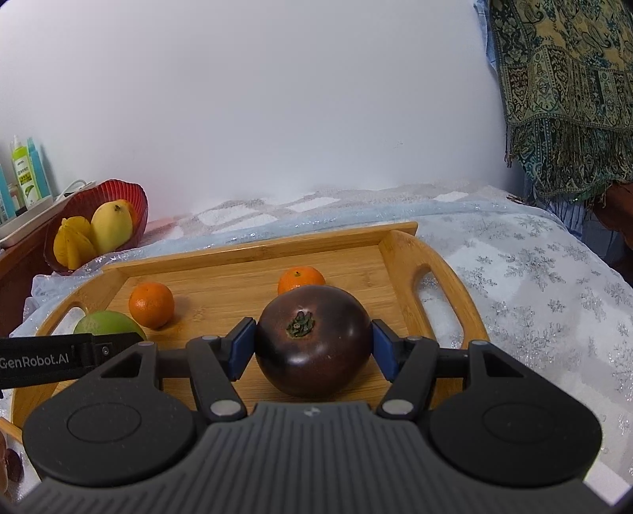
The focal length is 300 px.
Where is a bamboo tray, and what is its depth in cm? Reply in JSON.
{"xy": [220, 286], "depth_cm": 27.1}
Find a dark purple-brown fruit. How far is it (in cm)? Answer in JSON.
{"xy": [313, 338], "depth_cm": 12.2}
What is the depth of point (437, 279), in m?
0.192
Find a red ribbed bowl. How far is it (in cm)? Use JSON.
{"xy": [84, 202], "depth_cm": 44.7}
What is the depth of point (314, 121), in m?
0.522
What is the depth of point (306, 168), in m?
0.568
